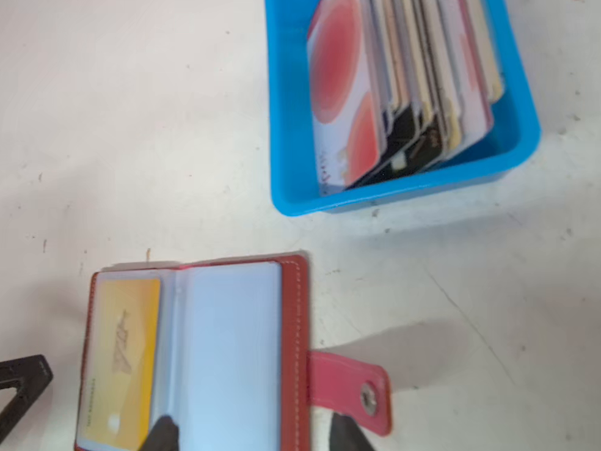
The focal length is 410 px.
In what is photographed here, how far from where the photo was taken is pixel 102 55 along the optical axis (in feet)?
1.076

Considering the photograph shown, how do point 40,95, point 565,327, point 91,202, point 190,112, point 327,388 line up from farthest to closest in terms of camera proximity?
point 40,95 → point 91,202 → point 190,112 → point 327,388 → point 565,327

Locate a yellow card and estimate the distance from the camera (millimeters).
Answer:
(127, 340), 229 millimeters

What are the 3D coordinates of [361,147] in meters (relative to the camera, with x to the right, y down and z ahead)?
(0.022, -0.028, 0.157)

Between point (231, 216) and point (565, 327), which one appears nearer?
point (565, 327)

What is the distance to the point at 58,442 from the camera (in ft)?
0.840

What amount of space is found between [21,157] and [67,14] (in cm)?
14.3

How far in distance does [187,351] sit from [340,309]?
0.083 metres

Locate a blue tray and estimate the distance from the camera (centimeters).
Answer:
(290, 119), 18.7 centimeters

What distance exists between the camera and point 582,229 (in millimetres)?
159

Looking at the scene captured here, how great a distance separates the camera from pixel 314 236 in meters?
0.204

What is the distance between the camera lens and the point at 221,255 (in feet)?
0.747

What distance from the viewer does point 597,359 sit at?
0.151 m

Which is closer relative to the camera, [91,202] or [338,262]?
[338,262]

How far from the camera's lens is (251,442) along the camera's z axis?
188mm

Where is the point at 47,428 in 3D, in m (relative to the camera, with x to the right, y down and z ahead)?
(-0.171, 0.128, 0.264)

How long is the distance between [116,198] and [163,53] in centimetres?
10.7

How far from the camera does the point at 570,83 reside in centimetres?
16.9

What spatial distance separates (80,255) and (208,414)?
158 mm
